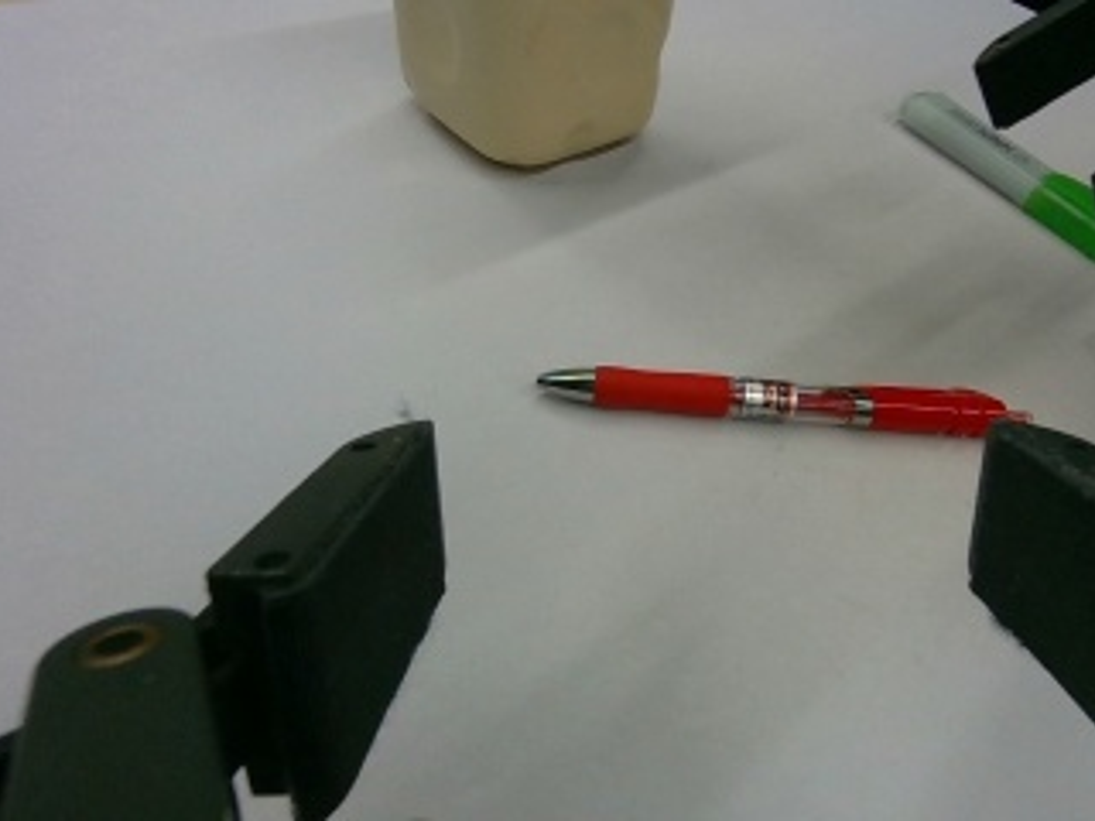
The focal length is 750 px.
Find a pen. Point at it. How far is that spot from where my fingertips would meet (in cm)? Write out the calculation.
Where the fingertips would meet: at (713, 460), depth ≈ 11.4 cm
Pen: at (946, 412), depth ≈ 22.1 cm
Ahead = object depth - fingertip depth = 22.1 - 11.4 = 10.7 cm
Right of the fingertips ≈ 7.9 cm
Down from the fingertips ≈ -0.7 cm
Total distance = sqrt(ahead^2 + right^2 + down^2) = sqrt(10.7^2 + 7.9^2 + (-0.7)^2) = 13.3 cm
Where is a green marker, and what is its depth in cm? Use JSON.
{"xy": [1045, 193], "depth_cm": 31.6}
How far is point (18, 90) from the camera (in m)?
0.274
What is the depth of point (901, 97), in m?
0.389
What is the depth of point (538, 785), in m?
0.145
